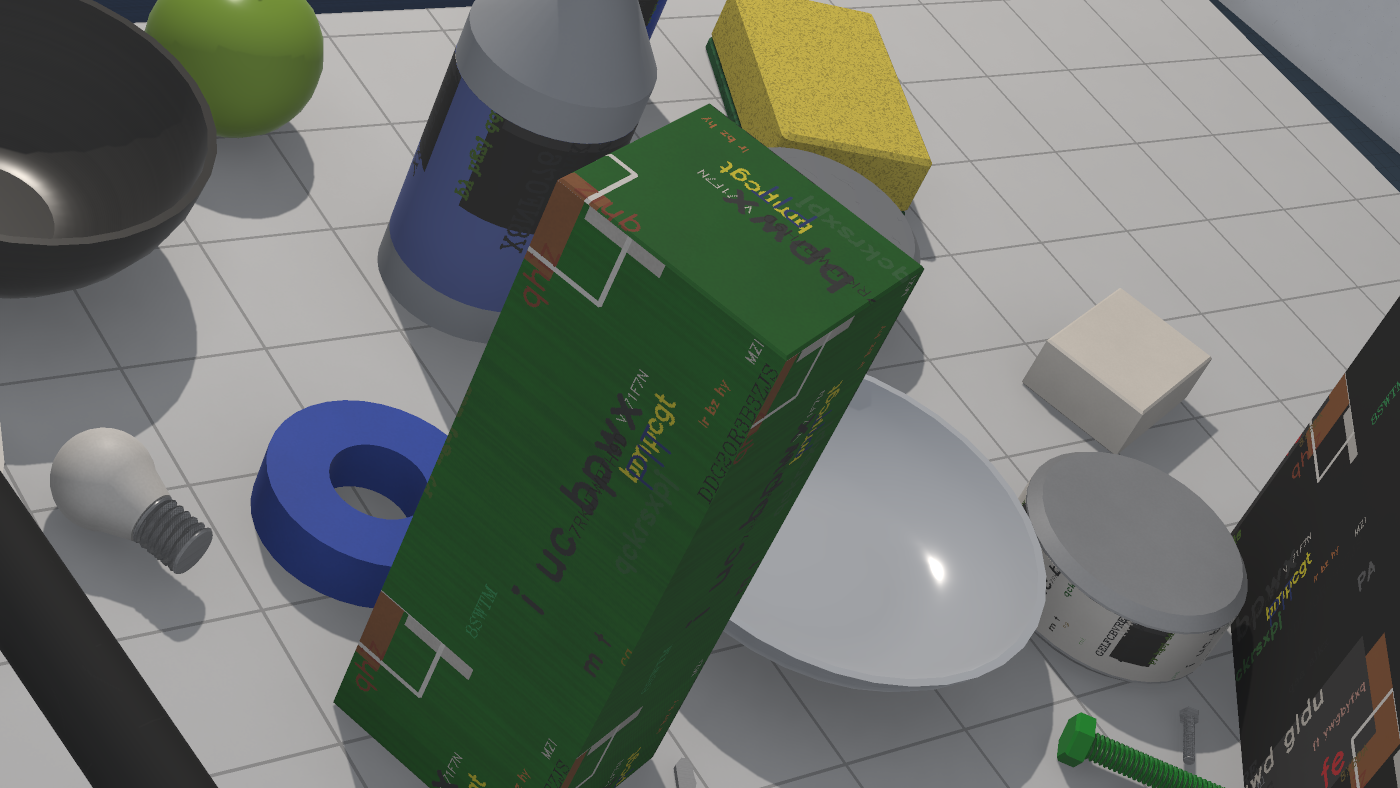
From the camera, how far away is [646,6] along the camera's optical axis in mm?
1013

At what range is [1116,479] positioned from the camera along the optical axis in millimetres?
927

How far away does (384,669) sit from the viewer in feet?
2.447

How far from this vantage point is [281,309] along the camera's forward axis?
0.883 metres

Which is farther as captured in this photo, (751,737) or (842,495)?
(842,495)

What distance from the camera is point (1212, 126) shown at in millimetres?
1219

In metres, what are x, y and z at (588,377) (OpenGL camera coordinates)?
(-0.028, 0.004, -0.661)

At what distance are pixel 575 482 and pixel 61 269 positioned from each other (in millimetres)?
210

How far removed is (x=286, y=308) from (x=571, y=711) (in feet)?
0.768

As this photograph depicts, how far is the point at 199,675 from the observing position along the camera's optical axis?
0.754 meters

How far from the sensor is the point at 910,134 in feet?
3.442

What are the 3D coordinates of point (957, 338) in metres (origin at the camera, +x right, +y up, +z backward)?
(0.100, 0.021, -1.017)

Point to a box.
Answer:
(621,460)

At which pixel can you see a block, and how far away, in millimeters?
(1116, 370), 998 millimeters

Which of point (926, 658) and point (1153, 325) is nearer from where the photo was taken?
point (926, 658)

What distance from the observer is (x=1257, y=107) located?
124.9 centimetres

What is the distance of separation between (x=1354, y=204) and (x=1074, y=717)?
1.449 ft

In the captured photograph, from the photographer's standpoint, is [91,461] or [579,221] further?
[91,461]

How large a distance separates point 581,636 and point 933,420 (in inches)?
10.08
